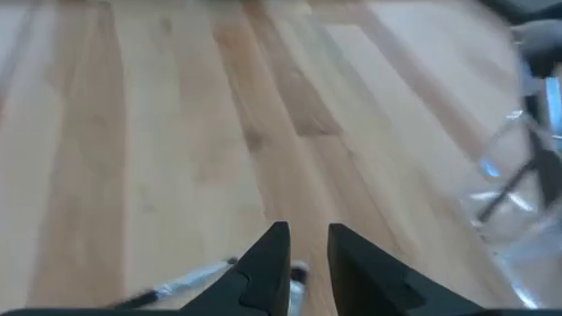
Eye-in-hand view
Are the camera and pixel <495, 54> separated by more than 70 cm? no
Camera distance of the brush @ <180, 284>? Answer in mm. About 191 mm from the camera.
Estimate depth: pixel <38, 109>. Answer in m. I'd estimate 0.273 m.
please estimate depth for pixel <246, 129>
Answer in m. It's 0.285 m away.
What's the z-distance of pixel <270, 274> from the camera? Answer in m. Estimated at 0.070 m.
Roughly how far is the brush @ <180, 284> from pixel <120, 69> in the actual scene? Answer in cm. Approximately 21.6 cm.
